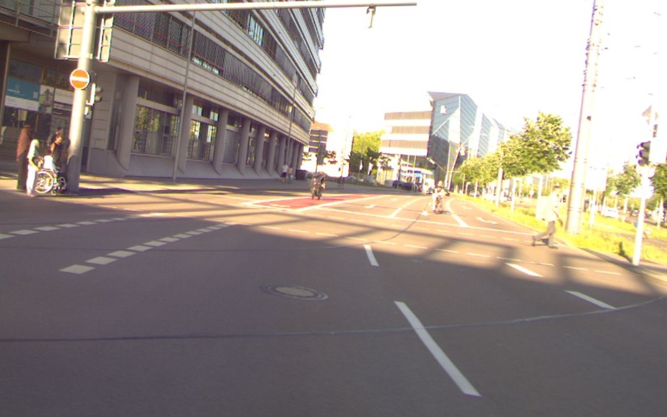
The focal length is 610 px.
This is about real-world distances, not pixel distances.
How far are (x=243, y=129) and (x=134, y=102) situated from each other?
58.4 feet

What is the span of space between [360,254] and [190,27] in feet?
69.0

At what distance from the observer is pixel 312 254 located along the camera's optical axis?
10.1 metres

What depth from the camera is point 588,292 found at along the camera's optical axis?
10625 mm

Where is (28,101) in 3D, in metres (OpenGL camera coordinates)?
(-11.33, 3.79, -21.36)

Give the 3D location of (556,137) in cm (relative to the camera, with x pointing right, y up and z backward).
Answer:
(1149, 368, -3406)

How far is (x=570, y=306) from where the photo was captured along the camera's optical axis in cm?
892

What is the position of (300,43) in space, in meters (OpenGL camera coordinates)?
(-3.29, 15.41, -58.79)

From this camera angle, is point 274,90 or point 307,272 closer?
point 307,272

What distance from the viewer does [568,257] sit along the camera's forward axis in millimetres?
16507

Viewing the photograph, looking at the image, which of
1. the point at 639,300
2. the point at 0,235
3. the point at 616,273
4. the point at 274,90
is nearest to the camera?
the point at 0,235

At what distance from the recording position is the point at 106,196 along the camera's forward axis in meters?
15.9

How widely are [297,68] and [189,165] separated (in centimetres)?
3041

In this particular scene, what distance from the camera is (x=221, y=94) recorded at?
110 feet

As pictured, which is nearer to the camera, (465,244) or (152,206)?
(152,206)

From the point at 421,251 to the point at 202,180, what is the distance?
1822 centimetres

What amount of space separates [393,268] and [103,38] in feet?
41.6

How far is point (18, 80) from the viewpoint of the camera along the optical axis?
2073 centimetres

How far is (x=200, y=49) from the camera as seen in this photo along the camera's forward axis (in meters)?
29.9

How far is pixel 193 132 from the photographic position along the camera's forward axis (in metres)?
34.1

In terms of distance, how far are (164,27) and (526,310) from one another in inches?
1020

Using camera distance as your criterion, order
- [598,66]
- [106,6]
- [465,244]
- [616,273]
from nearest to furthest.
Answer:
1. [616,273]
2. [465,244]
3. [106,6]
4. [598,66]

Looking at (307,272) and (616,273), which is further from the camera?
(616,273)
